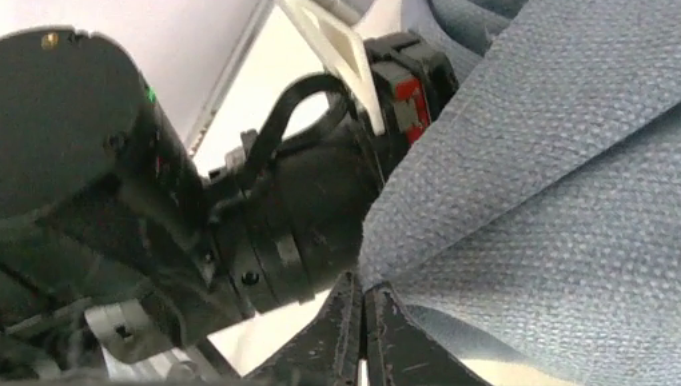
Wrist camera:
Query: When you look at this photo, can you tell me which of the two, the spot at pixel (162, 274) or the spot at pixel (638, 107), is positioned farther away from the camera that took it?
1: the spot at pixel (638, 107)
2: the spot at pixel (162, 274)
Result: 2: the spot at pixel (162, 274)
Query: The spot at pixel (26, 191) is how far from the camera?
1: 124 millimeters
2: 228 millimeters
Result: 1: 124 millimeters
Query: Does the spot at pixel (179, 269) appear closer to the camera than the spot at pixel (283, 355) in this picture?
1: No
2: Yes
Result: 1: No
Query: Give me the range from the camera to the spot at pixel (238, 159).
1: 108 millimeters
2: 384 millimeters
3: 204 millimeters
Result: 3: 204 millimeters
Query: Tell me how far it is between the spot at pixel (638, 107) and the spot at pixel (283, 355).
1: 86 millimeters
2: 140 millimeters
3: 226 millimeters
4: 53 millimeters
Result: 1: 86 millimeters
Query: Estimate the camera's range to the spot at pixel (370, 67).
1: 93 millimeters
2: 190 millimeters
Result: 2: 190 millimeters
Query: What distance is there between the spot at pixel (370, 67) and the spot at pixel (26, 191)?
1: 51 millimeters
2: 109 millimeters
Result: 2: 109 millimeters
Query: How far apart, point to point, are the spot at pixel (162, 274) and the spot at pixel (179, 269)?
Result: 6 millimeters
